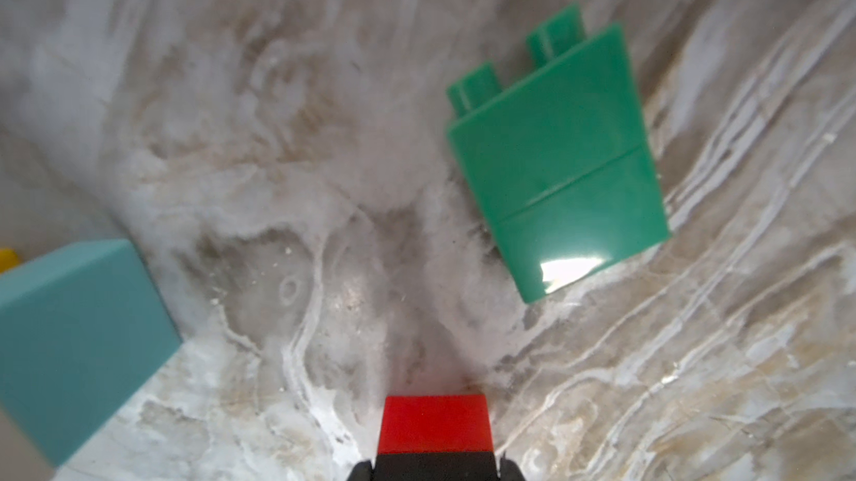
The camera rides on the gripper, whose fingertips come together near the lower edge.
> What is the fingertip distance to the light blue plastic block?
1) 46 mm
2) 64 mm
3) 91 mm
3
